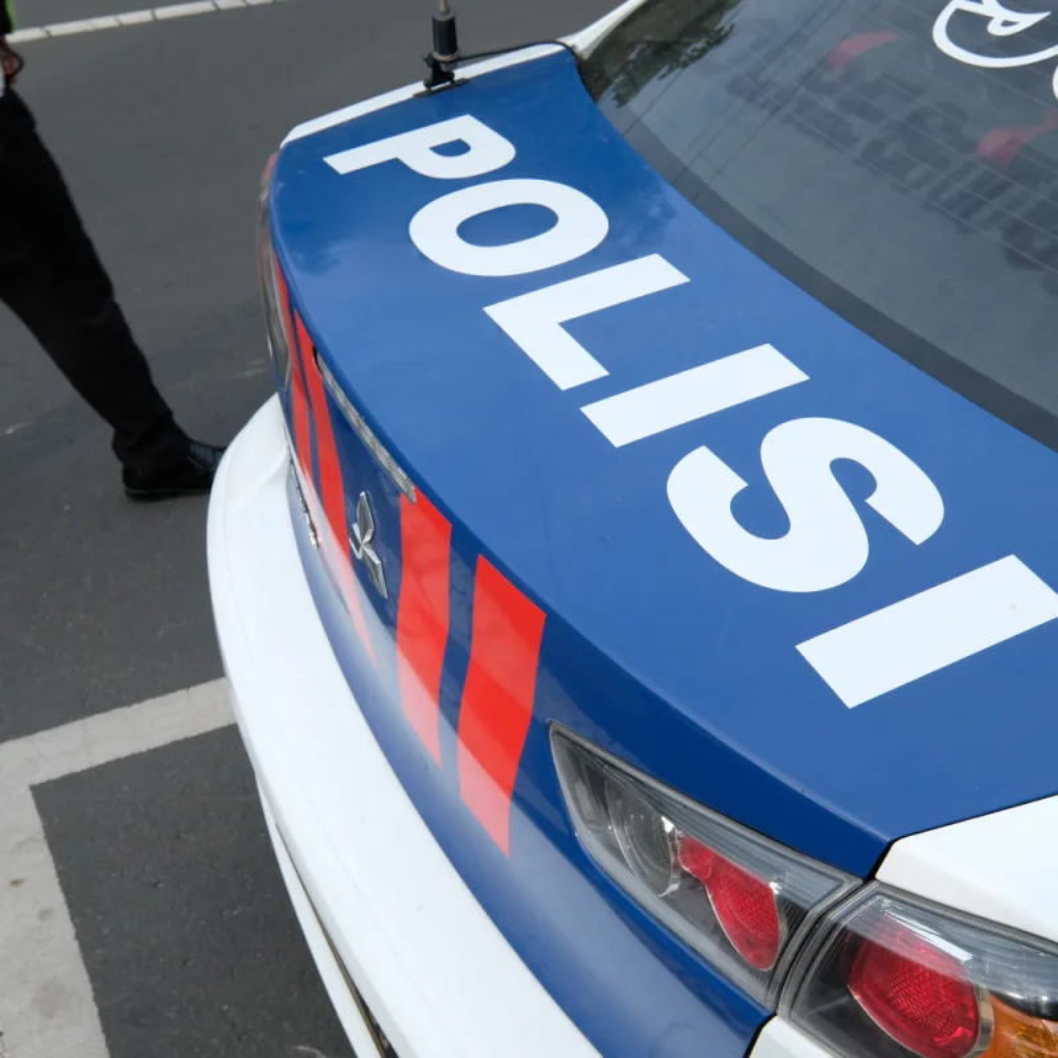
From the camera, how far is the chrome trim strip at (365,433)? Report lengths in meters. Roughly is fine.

approximately 2.2 m

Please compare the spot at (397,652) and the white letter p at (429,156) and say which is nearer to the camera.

the spot at (397,652)

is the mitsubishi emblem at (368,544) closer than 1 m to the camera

no

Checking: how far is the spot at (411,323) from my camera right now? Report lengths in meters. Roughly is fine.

approximately 2.3 m

